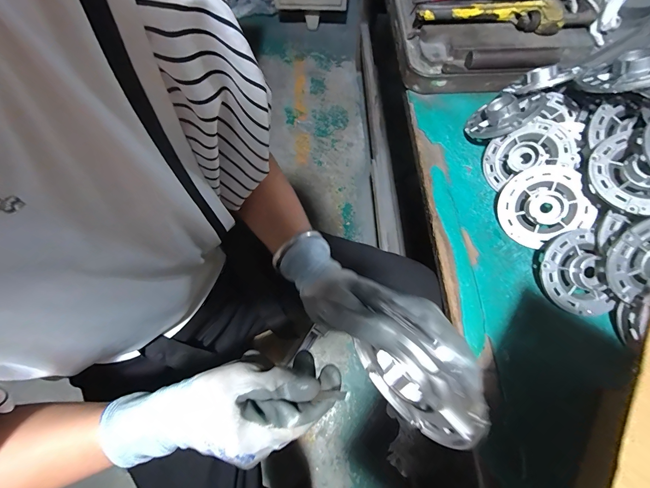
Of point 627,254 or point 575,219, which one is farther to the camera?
point 575,219

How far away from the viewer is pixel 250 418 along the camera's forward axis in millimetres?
216

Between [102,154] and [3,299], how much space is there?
0.103 metres

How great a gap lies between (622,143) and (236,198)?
0.469 meters

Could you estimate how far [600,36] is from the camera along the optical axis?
513mm

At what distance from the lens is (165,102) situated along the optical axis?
0.665ft

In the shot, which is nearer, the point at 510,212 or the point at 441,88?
the point at 510,212

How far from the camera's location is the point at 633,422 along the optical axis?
0.168 metres

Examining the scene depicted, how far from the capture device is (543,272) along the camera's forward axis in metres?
0.395

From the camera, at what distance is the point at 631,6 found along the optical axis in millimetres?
510

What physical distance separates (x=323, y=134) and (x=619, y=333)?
125.3cm

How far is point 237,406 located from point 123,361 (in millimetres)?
215

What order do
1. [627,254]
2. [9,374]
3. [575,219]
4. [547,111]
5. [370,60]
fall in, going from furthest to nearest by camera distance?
[370,60] > [547,111] > [575,219] > [627,254] > [9,374]

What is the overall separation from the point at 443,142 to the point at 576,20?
306 millimetres

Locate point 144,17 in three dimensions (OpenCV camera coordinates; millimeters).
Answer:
(-98, -123, 165)

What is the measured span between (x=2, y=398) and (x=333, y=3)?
1.805m

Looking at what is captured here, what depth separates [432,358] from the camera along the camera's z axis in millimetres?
184

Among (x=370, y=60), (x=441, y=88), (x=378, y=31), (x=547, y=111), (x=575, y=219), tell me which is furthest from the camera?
(x=378, y=31)

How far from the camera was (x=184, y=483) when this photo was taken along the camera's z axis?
1.420 feet

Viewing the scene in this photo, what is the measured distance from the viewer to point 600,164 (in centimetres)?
37.5

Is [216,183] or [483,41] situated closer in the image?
[216,183]

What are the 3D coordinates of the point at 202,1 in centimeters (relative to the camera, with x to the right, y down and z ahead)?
(-6.9, -13.6, 16.9)

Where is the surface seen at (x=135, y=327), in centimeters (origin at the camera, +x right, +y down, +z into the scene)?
(-17.3, 7.6, 28.2)
